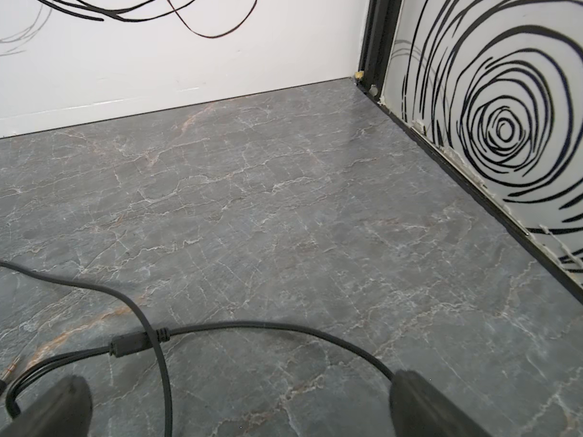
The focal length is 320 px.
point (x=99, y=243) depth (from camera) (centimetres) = 24.7
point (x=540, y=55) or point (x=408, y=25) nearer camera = point (x=540, y=55)
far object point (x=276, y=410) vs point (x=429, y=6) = point (x=429, y=6)
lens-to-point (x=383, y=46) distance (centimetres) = 45.9
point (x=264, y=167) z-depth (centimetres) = 31.9
